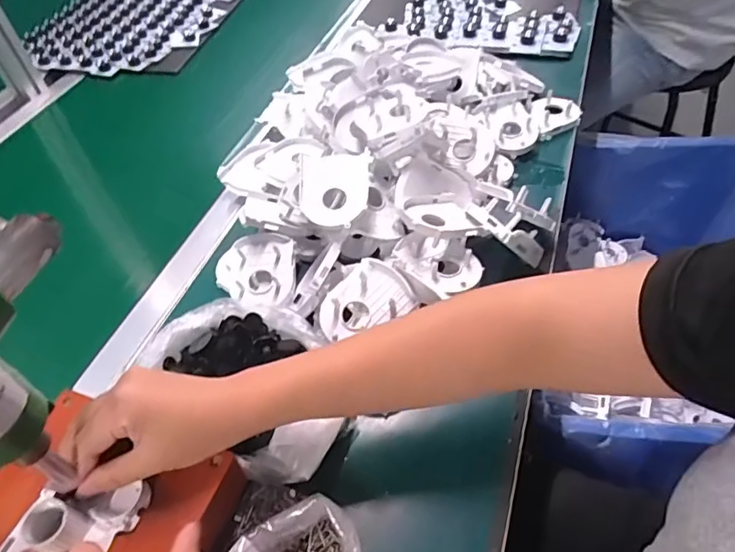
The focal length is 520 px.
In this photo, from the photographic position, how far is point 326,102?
0.664 m

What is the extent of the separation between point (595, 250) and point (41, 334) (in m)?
1.063

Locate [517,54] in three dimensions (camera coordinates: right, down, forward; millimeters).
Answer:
(218, -322, 778)

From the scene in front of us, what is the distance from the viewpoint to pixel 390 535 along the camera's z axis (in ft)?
1.189

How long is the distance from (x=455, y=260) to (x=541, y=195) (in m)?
0.168

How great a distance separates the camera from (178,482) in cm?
33.5

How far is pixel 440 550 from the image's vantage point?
356 mm

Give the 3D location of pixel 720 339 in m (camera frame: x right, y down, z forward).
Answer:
(0.169, 0.031, 0.255)

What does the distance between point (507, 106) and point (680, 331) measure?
446mm

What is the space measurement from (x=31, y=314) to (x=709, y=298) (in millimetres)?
1133

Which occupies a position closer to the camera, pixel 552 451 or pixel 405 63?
pixel 552 451

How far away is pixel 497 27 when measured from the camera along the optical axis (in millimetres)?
813

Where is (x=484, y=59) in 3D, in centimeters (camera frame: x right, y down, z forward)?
(15.5, -28.8, 71.1)

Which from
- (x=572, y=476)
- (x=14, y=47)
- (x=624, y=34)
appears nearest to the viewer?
(x=572, y=476)

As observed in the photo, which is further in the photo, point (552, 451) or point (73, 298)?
point (73, 298)

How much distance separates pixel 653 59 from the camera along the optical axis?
109.0cm

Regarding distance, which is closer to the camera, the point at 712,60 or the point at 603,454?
the point at 603,454

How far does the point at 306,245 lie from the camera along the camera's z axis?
1.763 feet

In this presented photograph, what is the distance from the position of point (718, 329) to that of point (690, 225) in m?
0.765

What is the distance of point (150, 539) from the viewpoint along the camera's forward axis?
0.305 metres

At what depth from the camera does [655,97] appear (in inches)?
46.55

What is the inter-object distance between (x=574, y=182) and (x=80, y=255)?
947 mm

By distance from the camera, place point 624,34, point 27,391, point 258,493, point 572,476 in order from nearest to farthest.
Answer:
1. point 27,391
2. point 258,493
3. point 572,476
4. point 624,34
